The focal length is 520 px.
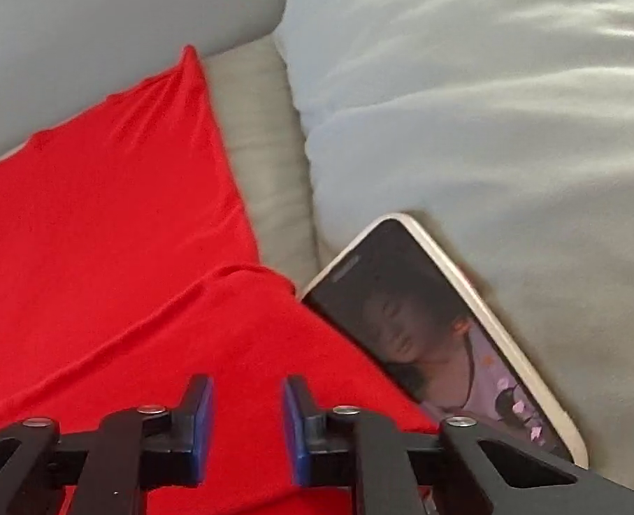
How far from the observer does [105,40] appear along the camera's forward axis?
52.7 cm

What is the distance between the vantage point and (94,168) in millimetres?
438

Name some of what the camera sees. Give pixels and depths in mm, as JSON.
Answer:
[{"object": "white-cased phone", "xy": [442, 334], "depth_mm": 218}]

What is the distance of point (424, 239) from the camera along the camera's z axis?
24.2 centimetres

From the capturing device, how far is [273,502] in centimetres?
19.3

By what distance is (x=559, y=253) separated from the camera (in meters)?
0.199

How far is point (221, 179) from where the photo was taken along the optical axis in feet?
1.216

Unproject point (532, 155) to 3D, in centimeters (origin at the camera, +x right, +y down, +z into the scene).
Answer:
(10.0, -4.7, 22.5)

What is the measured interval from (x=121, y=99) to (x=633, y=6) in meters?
0.475

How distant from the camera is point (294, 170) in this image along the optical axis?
1.254 feet

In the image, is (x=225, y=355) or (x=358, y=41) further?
(x=358, y=41)

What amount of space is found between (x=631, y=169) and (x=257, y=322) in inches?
7.40

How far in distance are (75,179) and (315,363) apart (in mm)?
326

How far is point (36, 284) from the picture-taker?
35.7 centimetres

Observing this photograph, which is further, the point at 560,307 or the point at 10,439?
the point at 560,307

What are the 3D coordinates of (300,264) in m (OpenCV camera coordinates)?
(-0.010, 0.004, 0.318)
